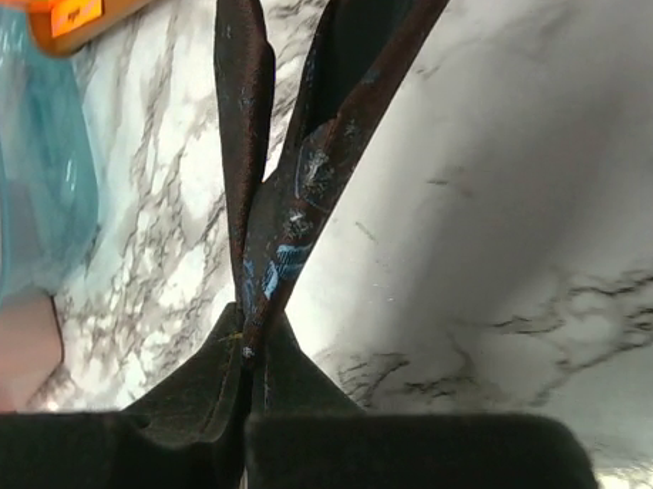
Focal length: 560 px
Input: How much farther from the viewer is the point at 54,336 than the point at 648,9?
Output: The camera's distance to the point at 54,336 is greater than its distance to the point at 648,9 by 411 mm.
Input: How far are the point at 259,54 and the point at 507,178 from each other?
Output: Between the point at 259,54 and the point at 507,178, the distance is 90 mm.
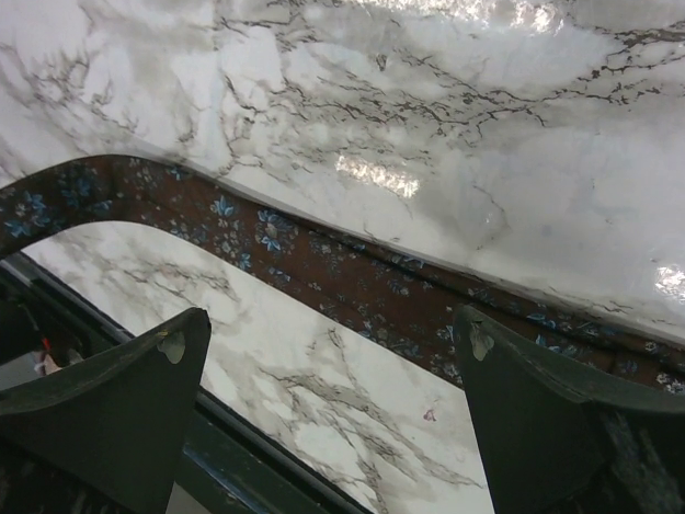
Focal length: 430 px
Input: How much farther from the viewer is the point at 287,419 than the point at 349,135?
Output: The camera's distance to the point at 287,419 is greater than its distance to the point at 349,135 by 103 mm.
Input: How far are the point at 101,469 and the point at 287,419 from each other?
Output: Between the point at 101,469 and the point at 287,419, the distance is 237 mm.
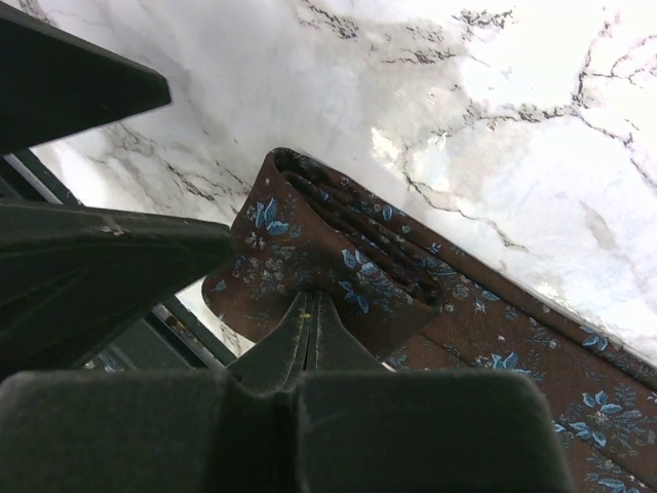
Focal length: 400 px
Input: How much farther from the viewer is the point at 211,307 than the point at 63,250?
Output: The camera's distance to the point at 211,307 is greater than its distance to the point at 63,250 by 72 mm.
Input: How far are the point at 274,378 and the point at 211,307 from each other?
Output: Between the point at 274,378 and the point at 211,307, the distance is 88 mm.
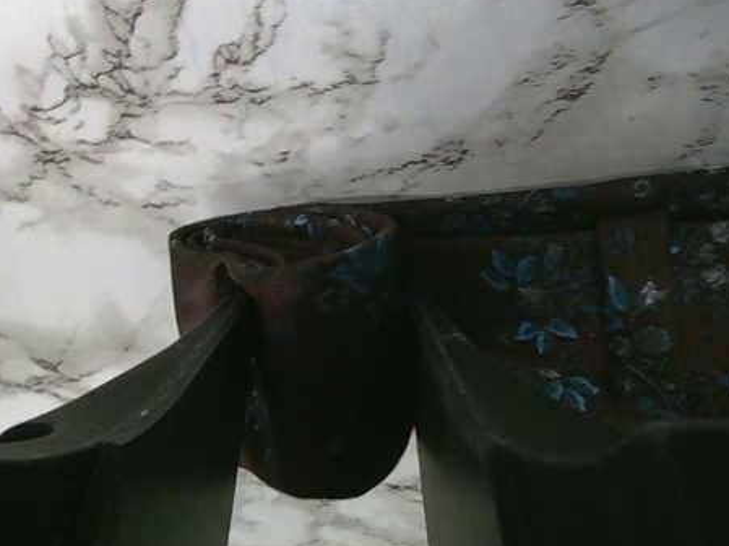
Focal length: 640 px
Input: How much farther from the viewer is the point at 393,512 than the point at 440,363?
Output: The camera's distance to the point at 393,512 is greater than its distance to the point at 440,363 by 101 mm.
Input: How far are the point at 291,173 and the point at 534,216 from each other?
Output: Between the point at 291,173 and the point at 534,216, the distance is 65 mm.
